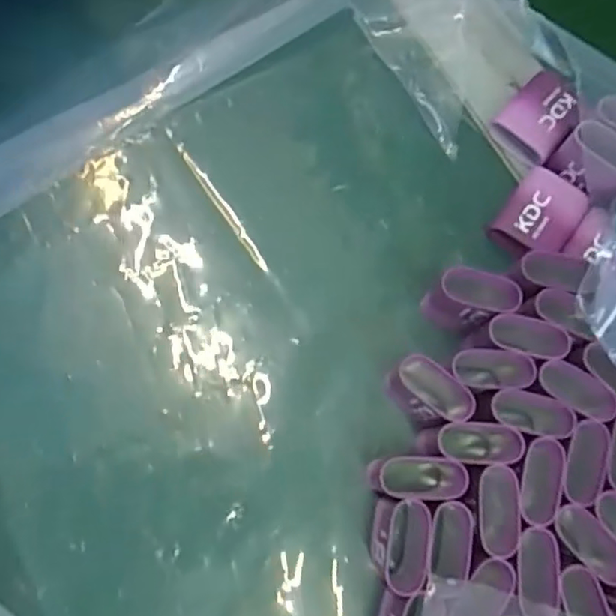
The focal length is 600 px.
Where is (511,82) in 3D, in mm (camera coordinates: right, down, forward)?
(112, -124, 327)

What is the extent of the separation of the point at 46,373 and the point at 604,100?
291 mm

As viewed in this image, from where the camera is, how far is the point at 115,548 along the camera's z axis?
26.0 cm

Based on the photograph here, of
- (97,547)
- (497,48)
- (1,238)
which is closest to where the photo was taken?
(97,547)

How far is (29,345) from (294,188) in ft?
0.53

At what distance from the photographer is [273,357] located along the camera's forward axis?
0.30m

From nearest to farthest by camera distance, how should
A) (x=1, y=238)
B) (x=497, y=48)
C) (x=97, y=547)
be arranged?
(x=97, y=547) < (x=1, y=238) < (x=497, y=48)

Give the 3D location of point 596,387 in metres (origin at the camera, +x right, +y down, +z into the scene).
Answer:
(0.122, 0.034, 0.251)

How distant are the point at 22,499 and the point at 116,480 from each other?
41mm

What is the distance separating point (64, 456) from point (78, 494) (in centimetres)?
1.9

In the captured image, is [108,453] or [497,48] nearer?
[108,453]

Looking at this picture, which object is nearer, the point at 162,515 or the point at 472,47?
the point at 162,515

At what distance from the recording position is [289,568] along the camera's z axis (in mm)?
271

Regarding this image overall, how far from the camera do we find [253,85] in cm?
31.2

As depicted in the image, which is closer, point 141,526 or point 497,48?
point 141,526

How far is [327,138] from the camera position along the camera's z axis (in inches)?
12.76

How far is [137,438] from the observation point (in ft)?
0.90

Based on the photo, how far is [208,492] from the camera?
275 mm

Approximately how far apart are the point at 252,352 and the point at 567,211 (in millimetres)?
171

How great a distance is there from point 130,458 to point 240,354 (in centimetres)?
7.1

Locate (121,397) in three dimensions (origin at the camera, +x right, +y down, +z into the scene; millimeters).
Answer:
(-88, 42, 280)

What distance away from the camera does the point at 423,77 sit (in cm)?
30.8

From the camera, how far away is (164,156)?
0.995ft
